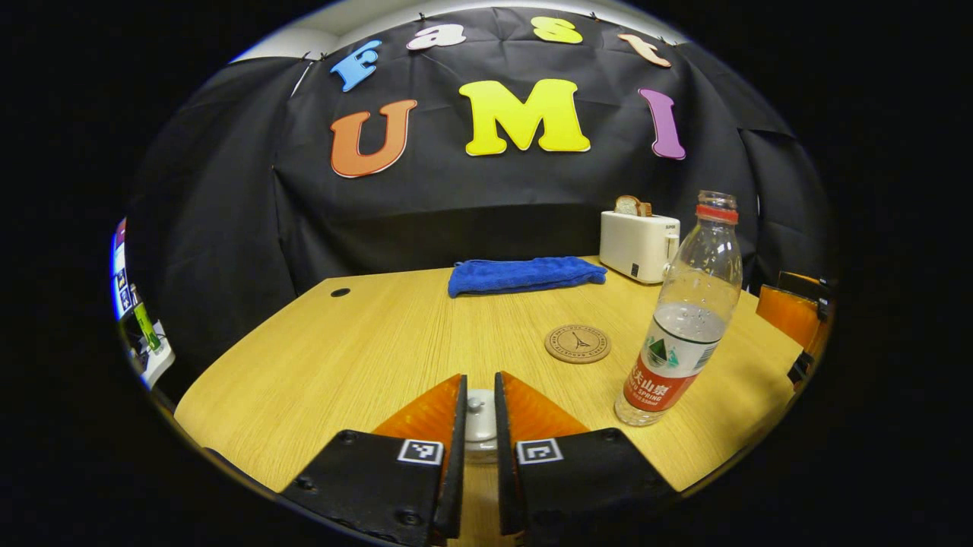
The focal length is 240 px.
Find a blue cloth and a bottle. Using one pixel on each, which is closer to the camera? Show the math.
Blue cloth: at (481, 276), depth ≈ 53.0 cm
Bottle: at (660, 369), depth ≈ 12.0 cm
Compare the depths: 12.0 < 53.0
Answer: bottle
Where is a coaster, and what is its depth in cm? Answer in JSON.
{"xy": [575, 343], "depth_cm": 28.6}
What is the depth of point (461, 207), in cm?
60.6
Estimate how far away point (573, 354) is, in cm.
26.4
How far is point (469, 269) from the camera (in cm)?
57.4
